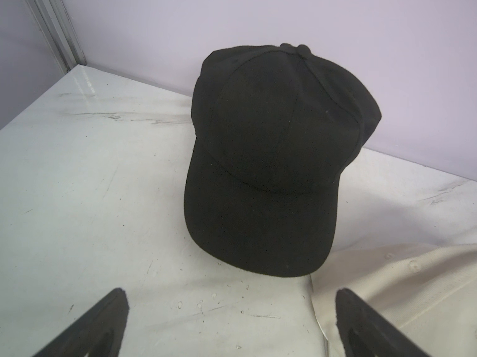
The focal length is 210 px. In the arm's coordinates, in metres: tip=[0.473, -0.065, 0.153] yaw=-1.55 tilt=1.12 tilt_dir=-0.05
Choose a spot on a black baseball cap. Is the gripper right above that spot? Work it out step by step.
Black baseball cap: pixel (272, 158)
Where the gripper would land: (213, 325)
Offset right in the image ~ 0.044 m
Offset up in the image ~ 0.122 m
Image right, in the arm's axes = (cos(yaw), sin(yaw)) = (cos(-1.55), sin(-1.55)) = (0.021, -1.000)
Image up, in the arm's axes = (-sin(yaw), cos(yaw)) = (1.000, 0.021)
Move = offset right * image right + offset up * image up = 0.044 * (0.021, -1.000) + 0.122 * (1.000, 0.021) = (0.123, -0.041) m
New position = tip + move = (0.473, -0.065) + (0.123, -0.041) = (0.596, -0.106) m
Distance to move = sqrt(0.123**2 + (-0.041)**2) = 0.130 m
Lined up (within 0.02 m)? 0.130 >= 0.02, so no
